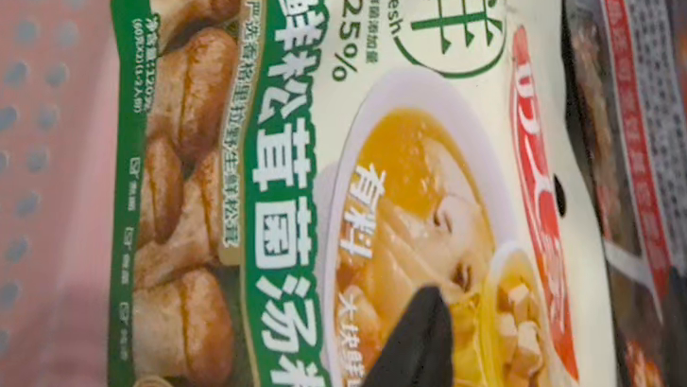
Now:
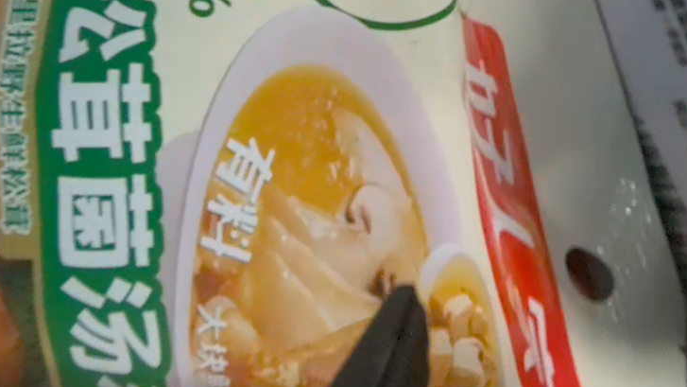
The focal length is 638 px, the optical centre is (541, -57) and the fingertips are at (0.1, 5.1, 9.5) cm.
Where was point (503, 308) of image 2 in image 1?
[541, 279]
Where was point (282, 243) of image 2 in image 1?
[391, 242]
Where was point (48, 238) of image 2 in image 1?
[249, 249]
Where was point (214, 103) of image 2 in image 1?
[347, 141]
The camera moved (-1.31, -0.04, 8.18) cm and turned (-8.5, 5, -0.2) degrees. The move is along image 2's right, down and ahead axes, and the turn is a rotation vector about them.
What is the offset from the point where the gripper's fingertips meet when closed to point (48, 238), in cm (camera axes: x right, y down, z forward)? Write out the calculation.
In image 1: (249, 249)
Lens distortion: small
Without the rotation = (249, 249) rotated by (8.5, -5, 0.2) degrees = (197, 149)
Parallax in x = 197 - 48 = 149 px
Pixels from centre = 197 - 541 = -344 px
Depth = (focal length · move right - pixels from centre · move ahead) / parallax = (638 · (-1.31) - (-344) · 8.18) / 149 = (-835.78 - (-2813.92)) / 149 = 1978.14 / 149 = 13.3 cm
Right of the camera ≈ -10.4 cm
Down from the camera ≈ 5.7 cm
From the fingertips = (right, down, depth) - fingertips = (-10.4, 5.7, 13.3) - (0.1, 5.1, 9.5) = (-10.5, 0.6, 3.8) cm
Between the fingers? no
